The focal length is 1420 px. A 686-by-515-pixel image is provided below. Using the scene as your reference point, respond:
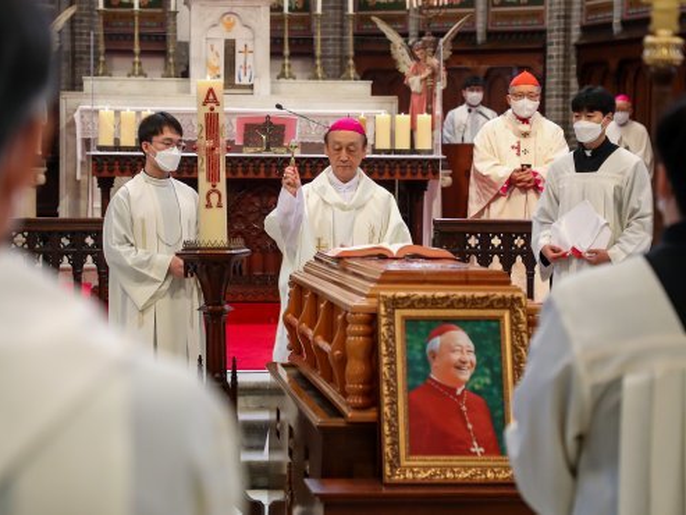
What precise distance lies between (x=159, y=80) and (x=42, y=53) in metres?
11.7

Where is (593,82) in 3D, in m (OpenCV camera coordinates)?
(3.15, -2.20, 17.93)

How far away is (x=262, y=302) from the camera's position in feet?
34.6

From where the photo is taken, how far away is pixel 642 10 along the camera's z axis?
1672 centimetres

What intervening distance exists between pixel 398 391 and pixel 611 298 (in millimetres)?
1591

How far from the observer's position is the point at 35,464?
1.13 m

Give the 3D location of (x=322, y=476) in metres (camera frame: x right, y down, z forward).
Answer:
(-0.06, 0.63, 4.06)

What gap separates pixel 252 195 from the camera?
10.6 metres

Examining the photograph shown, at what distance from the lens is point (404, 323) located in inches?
154

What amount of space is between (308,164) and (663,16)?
24.7 ft

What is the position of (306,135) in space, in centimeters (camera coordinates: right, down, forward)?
(-29, -98, 1140)

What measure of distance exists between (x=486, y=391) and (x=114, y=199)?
2971 mm

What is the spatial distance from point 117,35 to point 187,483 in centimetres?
1755

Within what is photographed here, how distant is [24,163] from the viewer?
127 cm

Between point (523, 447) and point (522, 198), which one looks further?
point (522, 198)

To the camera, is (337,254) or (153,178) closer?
(337,254)

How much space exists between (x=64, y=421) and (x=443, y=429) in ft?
9.17

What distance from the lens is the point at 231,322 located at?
9.94 m

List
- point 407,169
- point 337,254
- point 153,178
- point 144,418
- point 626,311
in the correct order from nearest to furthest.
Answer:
point 144,418 → point 626,311 → point 337,254 → point 153,178 → point 407,169

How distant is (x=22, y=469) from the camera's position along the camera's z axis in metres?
1.13

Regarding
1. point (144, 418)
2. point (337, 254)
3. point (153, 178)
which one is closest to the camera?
point (144, 418)

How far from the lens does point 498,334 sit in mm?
3971
